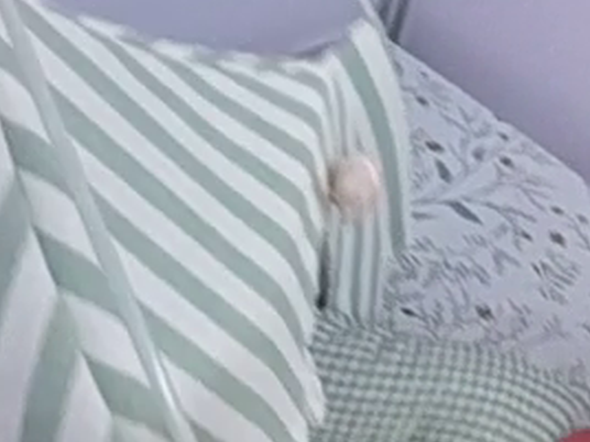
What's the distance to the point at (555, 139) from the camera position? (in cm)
About 79.1cm
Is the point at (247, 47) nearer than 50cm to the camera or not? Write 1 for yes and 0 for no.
0
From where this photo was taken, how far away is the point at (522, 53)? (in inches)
About 30.8in
